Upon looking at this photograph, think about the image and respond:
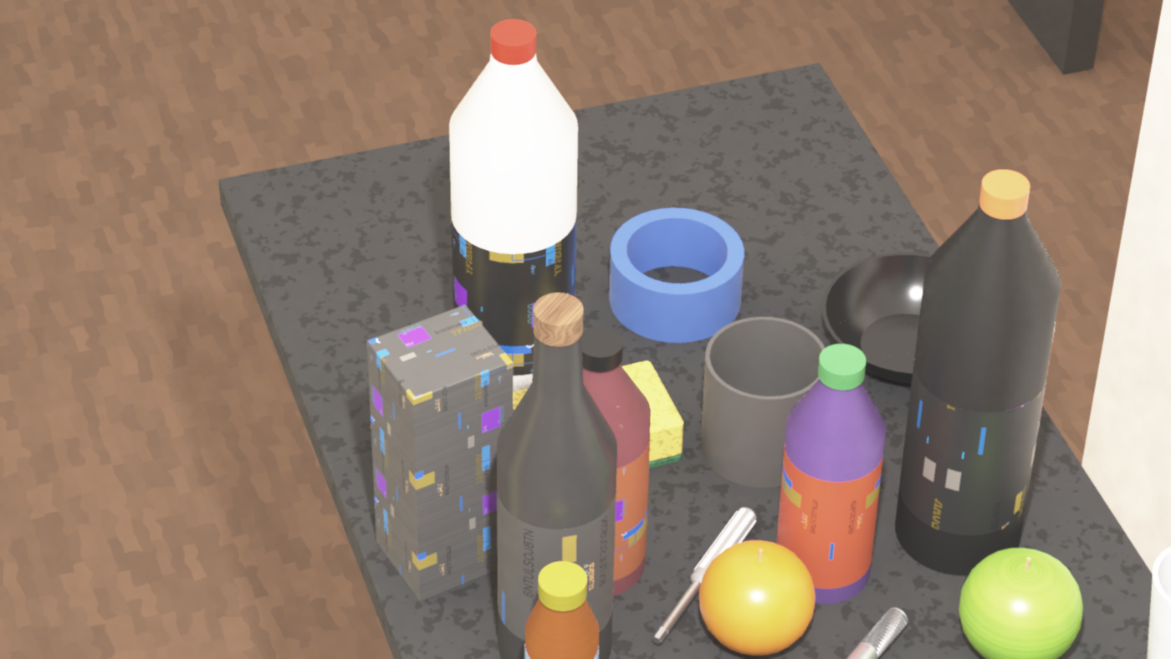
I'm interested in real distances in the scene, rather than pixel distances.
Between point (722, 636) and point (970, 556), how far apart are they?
19.3 cm

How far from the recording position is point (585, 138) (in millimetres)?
2400

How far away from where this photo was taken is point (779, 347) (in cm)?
212.5

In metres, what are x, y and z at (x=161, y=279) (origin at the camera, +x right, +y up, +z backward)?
(-0.516, 0.061, -3.619)

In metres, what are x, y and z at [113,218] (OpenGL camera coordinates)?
(-0.589, 0.138, -3.704)

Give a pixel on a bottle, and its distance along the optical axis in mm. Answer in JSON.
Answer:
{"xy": [833, 477], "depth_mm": 1942}

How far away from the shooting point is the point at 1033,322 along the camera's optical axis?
1.90 meters

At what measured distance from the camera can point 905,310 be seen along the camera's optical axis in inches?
88.20

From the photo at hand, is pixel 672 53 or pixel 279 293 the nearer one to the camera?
pixel 279 293

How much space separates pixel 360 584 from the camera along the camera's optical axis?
3.25 meters

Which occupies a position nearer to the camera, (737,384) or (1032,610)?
(1032,610)

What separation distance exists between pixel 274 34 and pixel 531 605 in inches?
86.35

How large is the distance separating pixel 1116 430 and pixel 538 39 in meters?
1.36

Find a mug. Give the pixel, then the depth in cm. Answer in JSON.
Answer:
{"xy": [747, 419], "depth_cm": 206.4}

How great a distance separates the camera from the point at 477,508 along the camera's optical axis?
1.99 meters

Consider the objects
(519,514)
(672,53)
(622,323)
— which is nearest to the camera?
(519,514)

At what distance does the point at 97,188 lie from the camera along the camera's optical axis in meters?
3.75

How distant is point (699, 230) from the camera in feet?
7.39

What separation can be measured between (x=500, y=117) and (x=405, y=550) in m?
0.30
